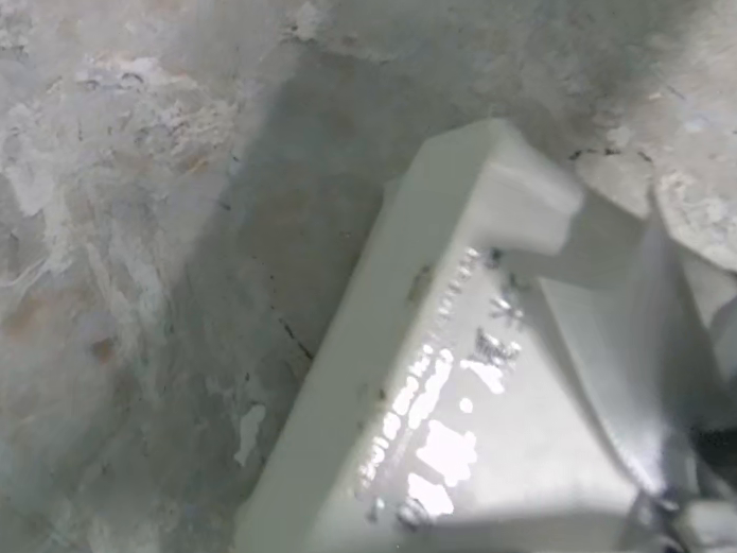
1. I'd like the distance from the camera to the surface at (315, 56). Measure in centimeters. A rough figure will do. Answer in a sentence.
Looking through the camera, the surface at (315, 56) is about 15 cm away.
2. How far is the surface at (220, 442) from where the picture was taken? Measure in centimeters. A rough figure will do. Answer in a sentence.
The estimated depth of the surface at (220, 442) from the camera is 14 cm.
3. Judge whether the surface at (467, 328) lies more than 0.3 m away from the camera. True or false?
false
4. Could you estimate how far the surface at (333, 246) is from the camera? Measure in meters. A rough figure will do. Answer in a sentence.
In camera coordinates, the surface at (333, 246) has a depth of 0.15 m.
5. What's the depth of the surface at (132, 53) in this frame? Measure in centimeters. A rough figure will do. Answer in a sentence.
The surface at (132, 53) sits 14 cm from the camera.
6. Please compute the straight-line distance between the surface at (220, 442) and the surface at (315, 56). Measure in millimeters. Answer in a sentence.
The surface at (315, 56) lies at a distance from the surface at (220, 442) of about 78 mm.
